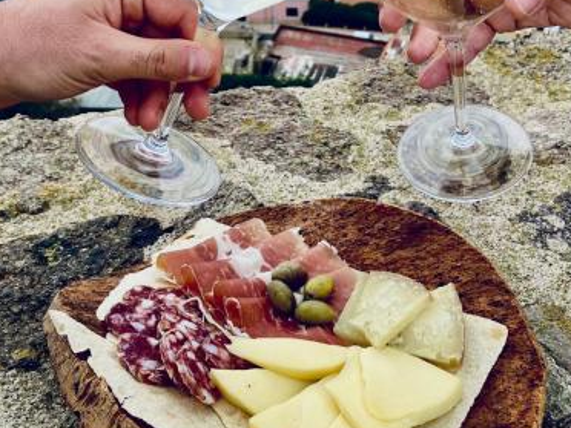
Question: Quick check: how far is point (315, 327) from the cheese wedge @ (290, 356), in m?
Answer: Around 0.046m

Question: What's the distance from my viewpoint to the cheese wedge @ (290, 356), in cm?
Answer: Around 78.3cm

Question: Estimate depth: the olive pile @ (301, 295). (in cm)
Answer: Around 84.7cm

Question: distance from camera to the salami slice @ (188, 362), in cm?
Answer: Around 77.8cm

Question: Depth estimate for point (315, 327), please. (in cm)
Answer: Around 82.6cm

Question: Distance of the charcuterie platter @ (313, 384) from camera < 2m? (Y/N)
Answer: Y

